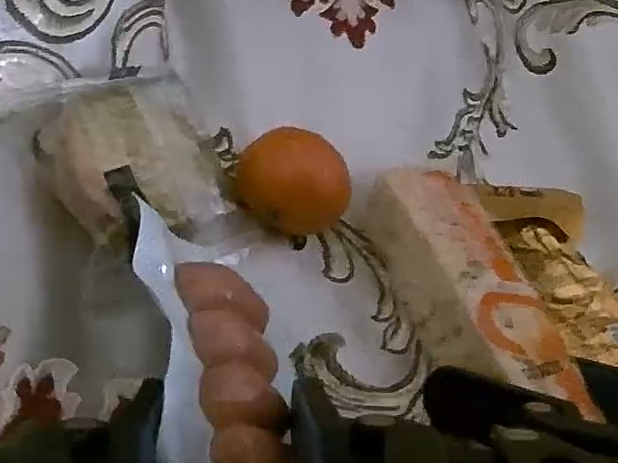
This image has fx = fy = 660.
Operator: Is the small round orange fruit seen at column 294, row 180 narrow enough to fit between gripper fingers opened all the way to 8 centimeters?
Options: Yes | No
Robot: Yes
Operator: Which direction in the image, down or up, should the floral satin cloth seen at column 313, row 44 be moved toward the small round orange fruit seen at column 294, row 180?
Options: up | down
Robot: down
